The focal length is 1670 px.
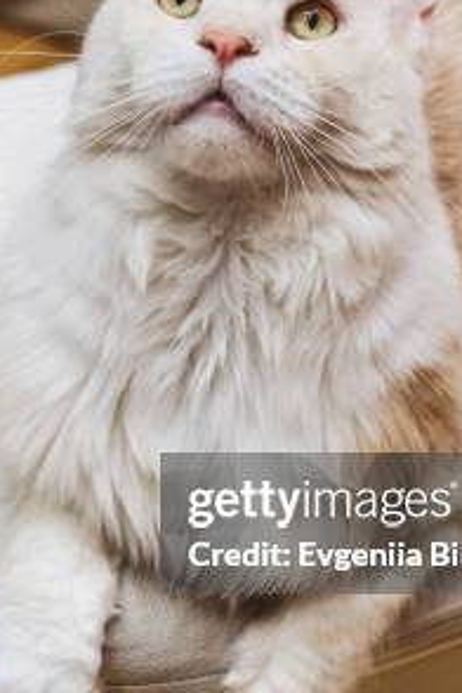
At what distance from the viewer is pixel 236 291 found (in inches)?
28.5

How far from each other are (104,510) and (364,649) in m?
0.13

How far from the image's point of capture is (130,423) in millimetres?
753

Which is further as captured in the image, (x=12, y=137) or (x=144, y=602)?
(x=12, y=137)

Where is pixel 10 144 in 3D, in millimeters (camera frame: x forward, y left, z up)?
(1026, 135, 124)

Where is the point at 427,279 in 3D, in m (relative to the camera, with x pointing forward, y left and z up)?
(0.74, -0.09, 0.03)

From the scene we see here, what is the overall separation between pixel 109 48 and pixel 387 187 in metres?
0.13

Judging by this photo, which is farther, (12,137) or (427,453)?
(12,137)

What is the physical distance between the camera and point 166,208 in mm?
718

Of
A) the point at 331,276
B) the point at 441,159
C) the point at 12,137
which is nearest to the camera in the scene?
the point at 331,276

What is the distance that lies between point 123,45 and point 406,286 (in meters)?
0.16

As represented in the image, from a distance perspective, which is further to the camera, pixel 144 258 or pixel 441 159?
pixel 441 159

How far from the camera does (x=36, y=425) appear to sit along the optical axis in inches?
30.4

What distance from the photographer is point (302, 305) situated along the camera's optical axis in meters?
0.72

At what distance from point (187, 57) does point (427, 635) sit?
0.30 meters

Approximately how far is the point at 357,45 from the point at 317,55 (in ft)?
0.08

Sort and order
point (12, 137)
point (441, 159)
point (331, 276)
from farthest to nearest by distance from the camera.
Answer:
point (12, 137), point (441, 159), point (331, 276)

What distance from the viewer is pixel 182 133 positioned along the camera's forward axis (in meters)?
0.68

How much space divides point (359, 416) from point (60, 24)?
144 centimetres

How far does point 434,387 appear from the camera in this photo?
77 cm

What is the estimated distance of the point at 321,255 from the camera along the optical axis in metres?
0.71

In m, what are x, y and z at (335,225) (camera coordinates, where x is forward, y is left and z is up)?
(0.70, -0.04, 0.05)

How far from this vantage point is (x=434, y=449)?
0.78 metres
